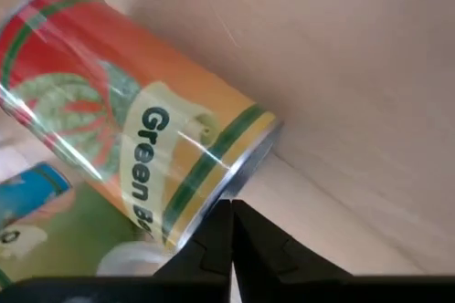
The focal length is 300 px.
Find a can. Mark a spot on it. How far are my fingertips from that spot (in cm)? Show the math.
Where the fingertips would meet: pixel (236, 212), depth ≈ 10.9 cm
Can: pixel (167, 137), depth ≈ 9.2 cm
Forward = object depth − fingertip depth = 9.2 − 10.9 = -1.7 cm
Right of the fingertips ≈ -2.3 cm
Down from the fingertips ≈ -2.6 cm
Straight-line distance = √(forward² + right² + down²) = √((-1.7)² + (-2.3)² + (-2.6)²) = 3.9 cm
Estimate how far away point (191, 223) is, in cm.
9.5
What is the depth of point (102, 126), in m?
0.099
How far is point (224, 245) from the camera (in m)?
0.069
